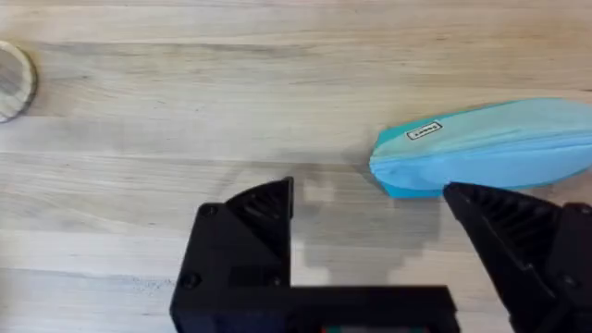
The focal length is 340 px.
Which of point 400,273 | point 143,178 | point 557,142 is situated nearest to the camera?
point 557,142

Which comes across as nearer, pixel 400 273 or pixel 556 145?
pixel 556 145

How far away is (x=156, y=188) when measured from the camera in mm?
399

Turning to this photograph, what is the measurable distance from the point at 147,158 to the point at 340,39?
272 millimetres

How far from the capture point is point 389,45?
0.398 metres

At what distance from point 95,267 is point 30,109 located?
0.213 m

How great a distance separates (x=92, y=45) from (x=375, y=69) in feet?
1.153

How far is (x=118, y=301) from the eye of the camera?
38.7cm

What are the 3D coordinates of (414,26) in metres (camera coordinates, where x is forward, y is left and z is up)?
(0.399, -0.144, 0.169)

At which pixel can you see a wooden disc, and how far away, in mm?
(14, 82), 416 mm

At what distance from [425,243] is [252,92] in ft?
0.862

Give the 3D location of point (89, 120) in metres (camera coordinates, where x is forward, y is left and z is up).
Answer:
(0.413, 0.250, 0.060)

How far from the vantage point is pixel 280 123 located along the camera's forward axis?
0.397m

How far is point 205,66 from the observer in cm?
41.1

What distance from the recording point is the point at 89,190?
40.3cm

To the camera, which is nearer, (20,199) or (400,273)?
(400,273)

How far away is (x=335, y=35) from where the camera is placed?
1.326 feet

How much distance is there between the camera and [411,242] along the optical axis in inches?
14.67
